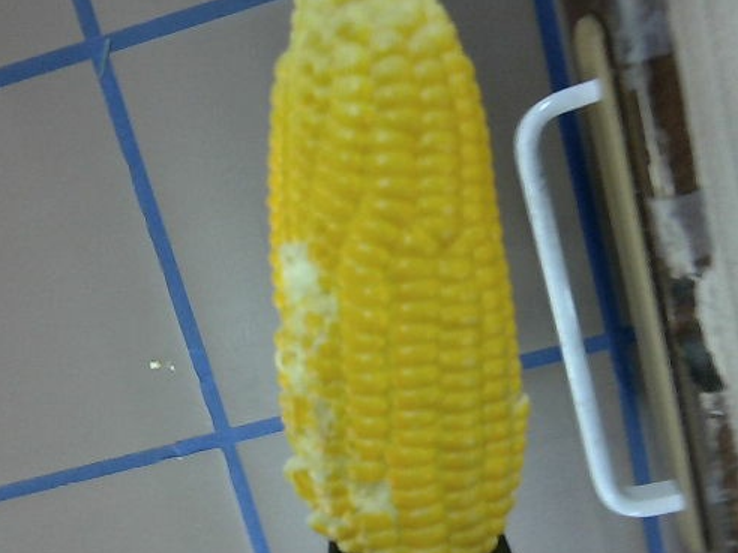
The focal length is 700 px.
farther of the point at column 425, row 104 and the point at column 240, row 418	The point at column 240, row 418.
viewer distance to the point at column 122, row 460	430 mm.
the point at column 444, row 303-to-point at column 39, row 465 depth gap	304 mm.
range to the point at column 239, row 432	425 mm.
